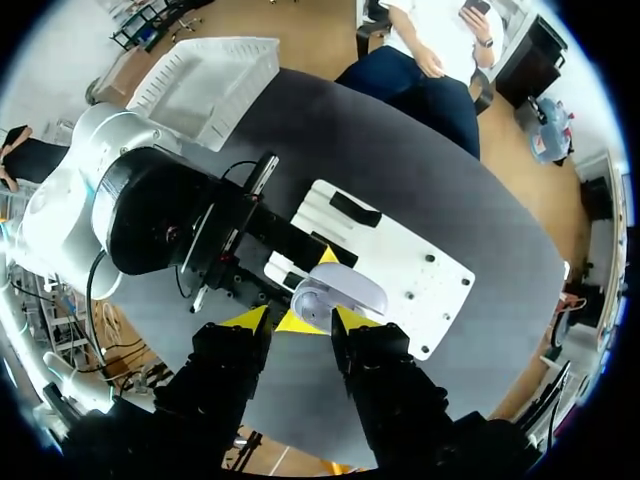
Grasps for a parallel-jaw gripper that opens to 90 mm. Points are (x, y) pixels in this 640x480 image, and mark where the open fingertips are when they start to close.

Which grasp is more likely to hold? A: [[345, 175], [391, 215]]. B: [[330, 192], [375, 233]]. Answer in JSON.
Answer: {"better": "B", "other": "slips"}

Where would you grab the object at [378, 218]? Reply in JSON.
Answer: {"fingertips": [[323, 199], [382, 226]]}

